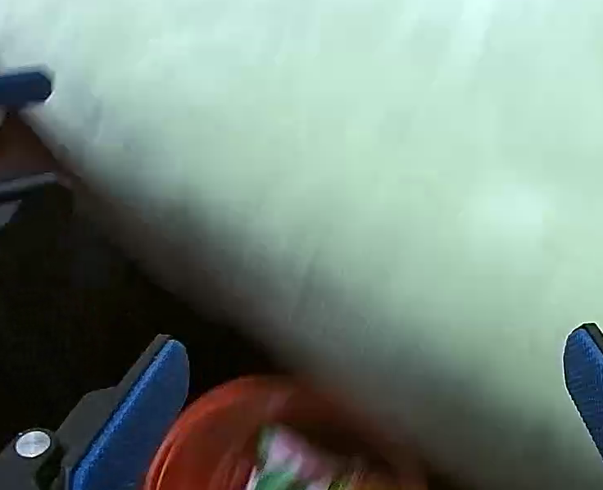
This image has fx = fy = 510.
Out of the spot at pixel 252,312 and the spot at pixel 431,324, closest to the camera is the spot at pixel 431,324.
The distance from the camera to the spot at pixel 561,210 is 0.16 m.
The segment joining the spot at pixel 192,183 and the spot at pixel 18,49 has a length of 0.31 m.
The range from the camera to the spot at pixel 254,308 is 0.19 m.
Seen from the camera, the spot at pixel 192,183 lies at a depth of 0.23 m.
Seen from the camera, the spot at pixel 18,49 lies at a depth of 0.39 m.
